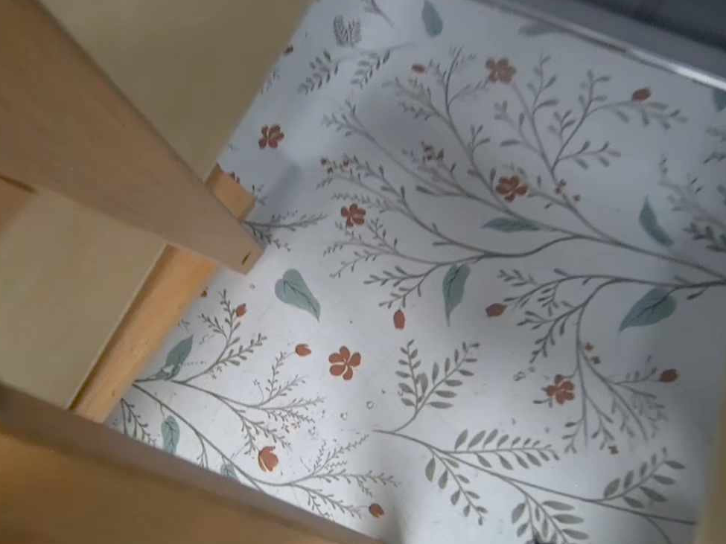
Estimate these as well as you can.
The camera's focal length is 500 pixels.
<question>Roughly how far is the point at [668, 356] from the point at [422, 6] in the actual scene?
A. 244 mm
B. 156 mm</question>
<answer>A. 244 mm</answer>
<question>Between the point at [188, 357] and the point at [421, 203], what's the distance?
A. 156 mm
B. 101 mm
C. 42 mm
D. 65 mm</question>
<answer>A. 156 mm</answer>
<question>How far is the point at [704, 382] from where the picture was taken?
A. 455 mm
B. 255 mm</question>
<answer>B. 255 mm</answer>
